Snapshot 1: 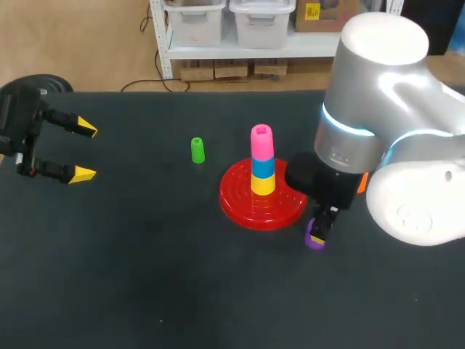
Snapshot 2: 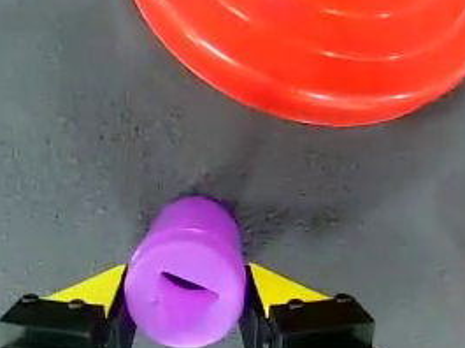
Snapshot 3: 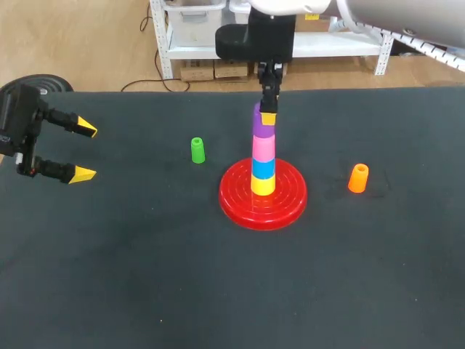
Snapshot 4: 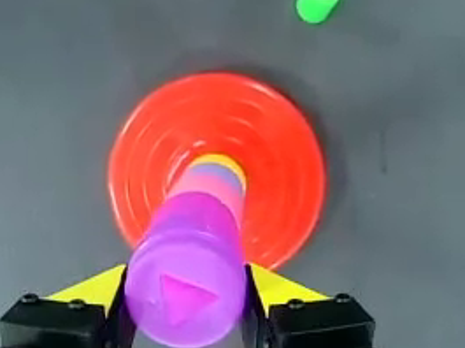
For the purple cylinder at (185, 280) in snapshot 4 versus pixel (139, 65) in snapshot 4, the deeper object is pixel (139, 65) in snapshot 4.
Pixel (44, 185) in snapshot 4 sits 307 millimetres from the camera.
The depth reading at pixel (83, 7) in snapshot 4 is 285 millimetres.
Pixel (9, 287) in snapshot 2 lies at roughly 135 millimetres from the camera.
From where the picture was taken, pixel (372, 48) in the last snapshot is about 283 millimetres away.
